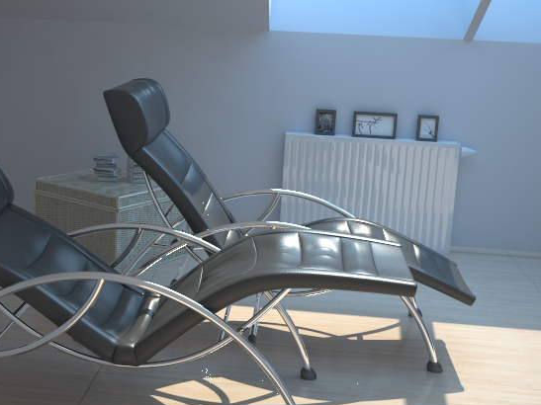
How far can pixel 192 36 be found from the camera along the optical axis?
6.16 meters

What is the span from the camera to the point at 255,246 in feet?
12.3

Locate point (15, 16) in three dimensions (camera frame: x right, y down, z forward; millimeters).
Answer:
(-1832, -1340, 6149)

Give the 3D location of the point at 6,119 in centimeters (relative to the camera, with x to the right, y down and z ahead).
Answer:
(-195, -62, 634)

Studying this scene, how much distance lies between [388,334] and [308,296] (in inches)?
26.0

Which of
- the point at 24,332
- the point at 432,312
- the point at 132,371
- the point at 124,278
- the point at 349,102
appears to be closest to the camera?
the point at 124,278

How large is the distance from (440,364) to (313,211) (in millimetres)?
2185

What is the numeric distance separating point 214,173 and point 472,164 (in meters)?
1.82

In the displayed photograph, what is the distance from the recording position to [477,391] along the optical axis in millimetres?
4076

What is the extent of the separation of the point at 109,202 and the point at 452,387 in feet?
7.47

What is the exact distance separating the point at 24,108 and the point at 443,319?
3.35 m

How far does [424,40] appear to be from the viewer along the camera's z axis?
6.11m

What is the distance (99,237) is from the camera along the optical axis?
209 inches

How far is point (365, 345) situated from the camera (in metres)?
4.53

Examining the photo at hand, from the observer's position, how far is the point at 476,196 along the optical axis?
6329 mm

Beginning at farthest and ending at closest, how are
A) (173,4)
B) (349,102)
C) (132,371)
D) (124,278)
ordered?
(349,102) > (173,4) > (132,371) > (124,278)

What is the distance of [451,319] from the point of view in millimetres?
5001

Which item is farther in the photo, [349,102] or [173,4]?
[349,102]

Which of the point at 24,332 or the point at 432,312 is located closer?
the point at 24,332

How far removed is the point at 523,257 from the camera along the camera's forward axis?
6396mm

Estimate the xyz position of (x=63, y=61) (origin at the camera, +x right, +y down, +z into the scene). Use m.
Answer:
(-1.50, -1.02, 6.23)

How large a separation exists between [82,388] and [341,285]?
130 cm

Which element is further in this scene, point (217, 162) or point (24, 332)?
point (217, 162)
